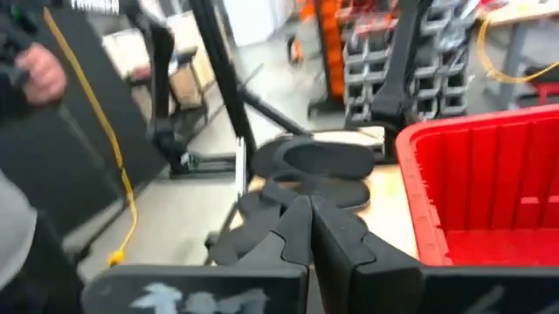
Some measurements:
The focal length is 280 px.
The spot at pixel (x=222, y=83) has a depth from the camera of 0.636 m.
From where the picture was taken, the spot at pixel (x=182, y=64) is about 3.156 m away.
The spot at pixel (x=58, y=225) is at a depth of 2.034 m.
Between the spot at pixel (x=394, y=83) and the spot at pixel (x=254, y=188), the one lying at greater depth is the spot at pixel (x=254, y=188).
